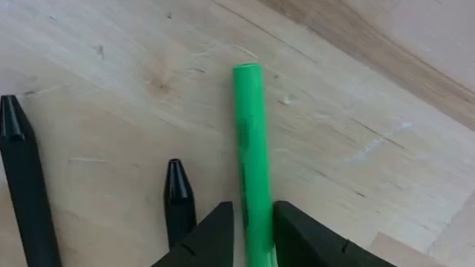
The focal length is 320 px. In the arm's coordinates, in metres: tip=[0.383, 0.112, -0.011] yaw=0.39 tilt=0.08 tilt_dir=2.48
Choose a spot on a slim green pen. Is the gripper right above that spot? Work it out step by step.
Slim green pen: pixel (249, 147)
Spot straight below the gripper: (258, 219)
Error right in the image ≈ -0.003 m
Error up in the image ≈ 0.026 m
Image right, in the arm's axes = (cos(yaw), sin(yaw)) = (cos(0.39), sin(0.39)) = (0.925, 0.380)
Image up, in the arm's axes = (-sin(yaw), cos(yaw)) = (-0.380, 0.925)
Move = error right × image right + error up × image up = -0.003 × (0.925, 0.380) + 0.026 × (-0.380, 0.925) = (-0.013, 0.023) m
Goal = tip + move = (0.383, 0.112) + (-0.013, 0.023) = (0.370, 0.135) m
Length of the move = √((-0.013)² + 0.023²) = 0.026 m
Lined up (within 0.02 m)? 0.026 ≥ 0.02, so no
